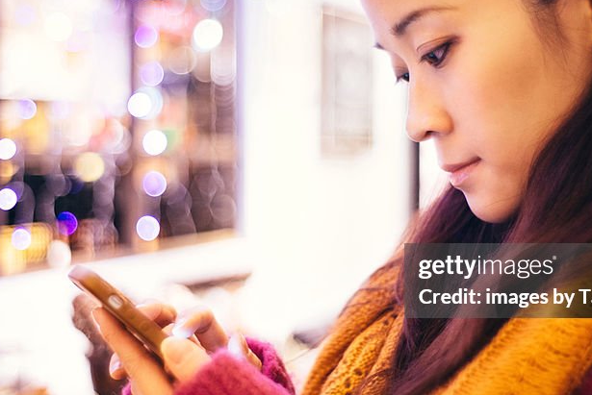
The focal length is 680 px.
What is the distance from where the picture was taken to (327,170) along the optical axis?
3.26m

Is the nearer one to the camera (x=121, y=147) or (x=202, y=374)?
(x=202, y=374)

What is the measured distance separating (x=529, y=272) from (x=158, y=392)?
352 mm

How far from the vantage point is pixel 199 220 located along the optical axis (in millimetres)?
2836

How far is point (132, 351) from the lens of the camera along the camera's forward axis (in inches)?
25.8

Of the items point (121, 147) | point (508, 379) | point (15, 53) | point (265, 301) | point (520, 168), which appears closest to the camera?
point (508, 379)

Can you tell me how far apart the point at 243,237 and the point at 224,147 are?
1.29 feet

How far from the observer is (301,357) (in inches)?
106

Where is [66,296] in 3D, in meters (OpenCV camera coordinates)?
(-0.68, 0.29, 2.05)

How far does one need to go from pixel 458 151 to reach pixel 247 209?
2.31 meters

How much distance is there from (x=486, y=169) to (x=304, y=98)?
8.15 ft

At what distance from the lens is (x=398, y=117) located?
12.6 ft

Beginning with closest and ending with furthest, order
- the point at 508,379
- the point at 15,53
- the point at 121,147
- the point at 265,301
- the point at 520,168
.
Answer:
1. the point at 508,379
2. the point at 520,168
3. the point at 15,53
4. the point at 121,147
5. the point at 265,301

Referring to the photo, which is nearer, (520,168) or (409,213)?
(520,168)

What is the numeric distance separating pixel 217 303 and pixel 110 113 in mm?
807

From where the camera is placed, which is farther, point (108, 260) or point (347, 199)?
point (347, 199)

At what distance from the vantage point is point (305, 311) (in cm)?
314

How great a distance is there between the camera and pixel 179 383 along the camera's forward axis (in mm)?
610

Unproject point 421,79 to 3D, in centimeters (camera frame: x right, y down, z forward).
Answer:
(12, -11, 64)

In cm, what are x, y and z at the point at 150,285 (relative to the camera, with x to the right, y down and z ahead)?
(-51, 31, 243)

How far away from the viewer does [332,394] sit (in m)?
0.75

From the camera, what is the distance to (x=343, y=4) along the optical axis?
3.31 m

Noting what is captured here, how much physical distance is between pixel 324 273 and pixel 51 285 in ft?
4.99
